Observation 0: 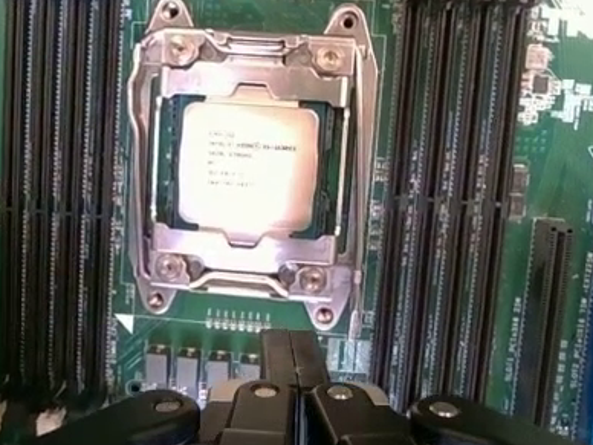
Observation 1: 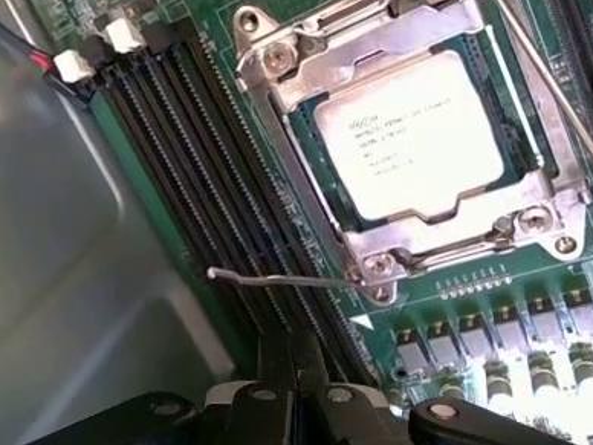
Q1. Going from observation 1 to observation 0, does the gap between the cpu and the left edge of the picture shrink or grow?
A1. shrink

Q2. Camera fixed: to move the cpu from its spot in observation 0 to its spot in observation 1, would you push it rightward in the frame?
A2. yes

